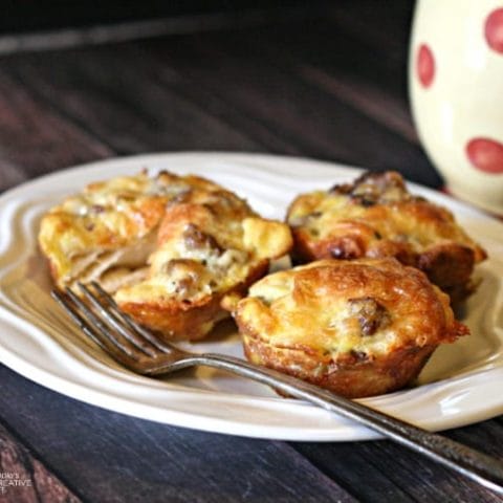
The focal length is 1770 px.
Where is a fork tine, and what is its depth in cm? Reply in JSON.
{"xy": [92, 330], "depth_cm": 50.7}
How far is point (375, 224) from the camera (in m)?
0.522
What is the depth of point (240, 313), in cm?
48.2
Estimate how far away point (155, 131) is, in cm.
68.8
